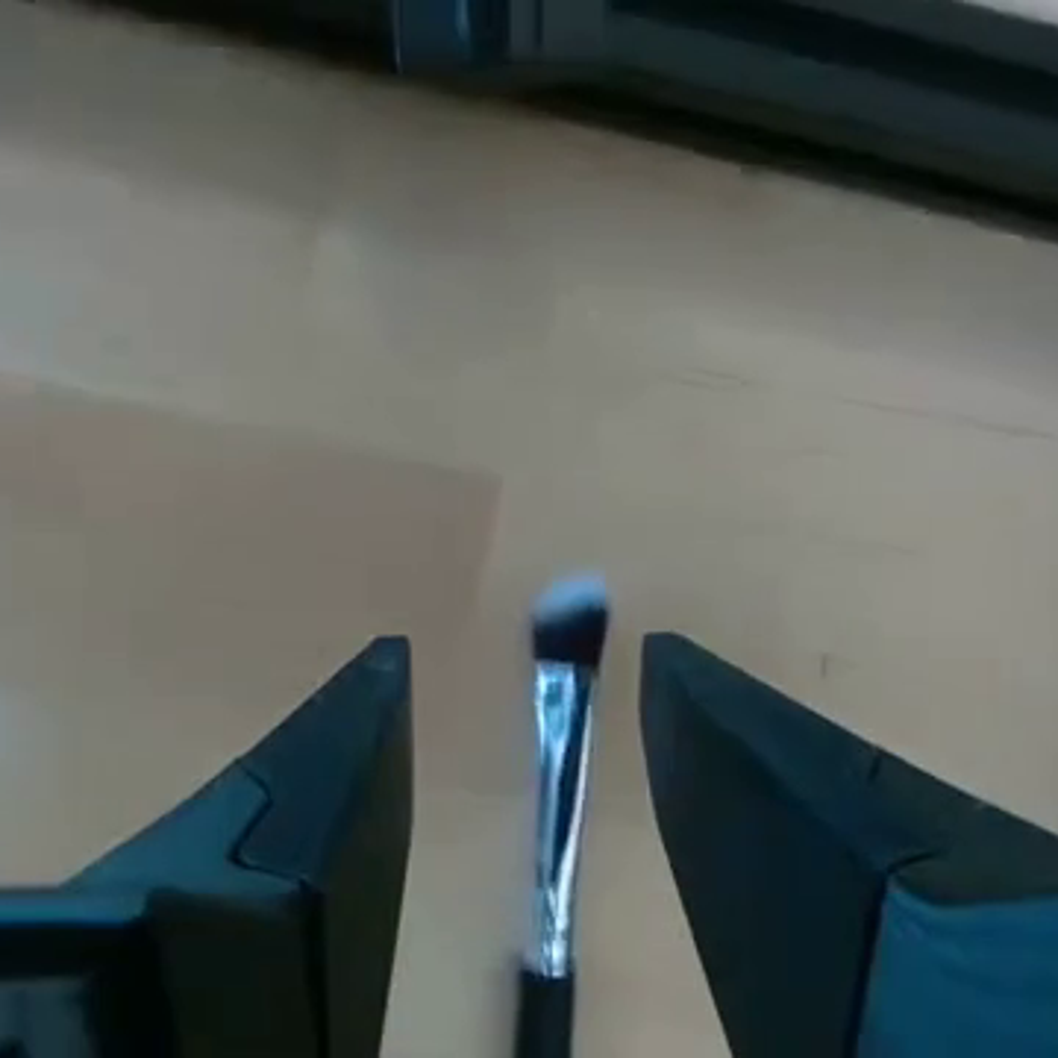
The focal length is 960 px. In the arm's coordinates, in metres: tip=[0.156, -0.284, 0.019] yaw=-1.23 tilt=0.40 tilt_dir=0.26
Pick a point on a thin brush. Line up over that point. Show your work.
Thin brush: at (553, 792)
Spot straight below the gripper: (515, 656)
Gap right in the picture ≈ 0.006 m
Gap up in the picture ≈ -0.020 m
Picture right, in the arm's axes = (cos(yaw), sin(yaw)) = (cos(-1.23), sin(-1.23)) = (0.334, -0.942)
Picture up, in the arm's axes = (-sin(yaw), cos(yaw)) = (0.942, 0.334)
Move = gap right × picture right + gap up × picture up = 0.006 × (0.334, -0.942) + (-0.020) × (0.942, 0.334) = (-0.017, -0.012) m
New position = tip + move = (0.156, -0.284) + (-0.017, -0.012) = (0.139, -0.296) m
Length of the move = √((-0.017)² + (-0.012)²) = 0.021 m
Lined up before moving (within 0.02 m)? 0.021 ≥ 0.02, so no
